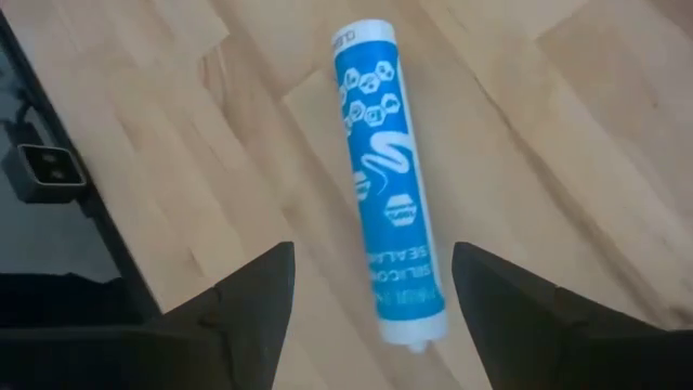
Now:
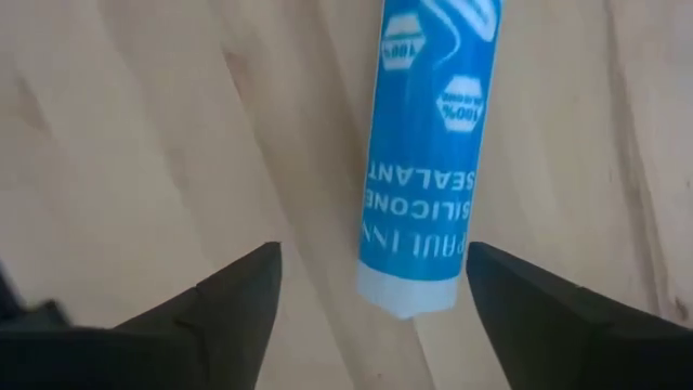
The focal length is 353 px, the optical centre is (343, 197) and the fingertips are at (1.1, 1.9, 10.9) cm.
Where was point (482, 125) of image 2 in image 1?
[421, 216]
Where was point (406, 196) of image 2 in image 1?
[384, 269]
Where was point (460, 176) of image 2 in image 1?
[413, 250]
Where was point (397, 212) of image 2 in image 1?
[383, 280]
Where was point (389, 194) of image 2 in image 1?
[375, 270]
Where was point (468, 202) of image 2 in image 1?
[427, 264]
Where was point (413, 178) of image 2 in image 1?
[384, 258]
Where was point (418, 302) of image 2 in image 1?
[415, 335]
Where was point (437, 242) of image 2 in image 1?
[412, 293]
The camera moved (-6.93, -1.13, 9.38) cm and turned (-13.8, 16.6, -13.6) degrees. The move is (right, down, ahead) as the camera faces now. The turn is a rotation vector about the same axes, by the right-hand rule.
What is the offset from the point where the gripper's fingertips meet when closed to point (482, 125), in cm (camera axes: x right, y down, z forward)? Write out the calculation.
In image 1: (421, 216)
Lens distortion: small
Without the rotation = (421, 216) rotated by (13.8, -16.6, 13.6) degrees = (322, 137)
Parallax in x = 322 - 482 = -160 px
Pixels from centre = 322 - 343 = -21 px
Depth = (focal length * move right - pixels from centre * move ahead) / parallax = (353 * (-6.93) - (-21) * 9.38) / (-160) = (-2446.29 - (-196.98)) / (-160) = -2249.31 / (-160) = 14.1 cm
Right of the camera = (x - centre x) * depth / focal length = (482 - 343) * 14.1 / 353 = 5.6 cm
Down from the camera = (y - centre y) * depth / focal length = (125 - 197) * 14.1 / 353 = -2.9 cm
From the fingertips = (right, down, depth) - fingertips = (5.6, -2.9, 14.1) - (1.1, 1.9, 10.9) = (4.5, -4.8, 3.2) cm
Would the fingertips close on that exact spot? no
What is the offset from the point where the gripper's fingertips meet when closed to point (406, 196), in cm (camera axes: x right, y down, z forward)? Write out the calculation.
In image 1: (384, 269)
Lens distortion: small
Without the rotation = (384, 269) rotated by (13.8, -16.6, 13.6) degrees = (274, 179)
Parallax in x = 274 - 406 = -132 px
Pixels from centre = 274 - 343 = -69 px
Depth = (focal length * move right - pixels from centre * move ahead) / parallax = (353 * (-6.93) - (-69) * 9.38) / (-132) = (-2446.29 - (-647.22)) / (-132) = -1799.07 / (-132) = 13.6 cm
Right of the camera = (x - centre x) * depth / focal length = (406 - 343) * 13.6 / 353 = 2.4 cm
Down from the camera = (y - centre y) * depth / focal length = (196 - 197) * 13.6 / 353 = 0.0 cm
From the fingertips = (right, down, depth) - fingertips = (2.4, 0.0, 13.6) - (1.1, 1.9, 10.9) = (1.3, -1.9, 2.7) cm
Would the fingertips close on that exact spot? no
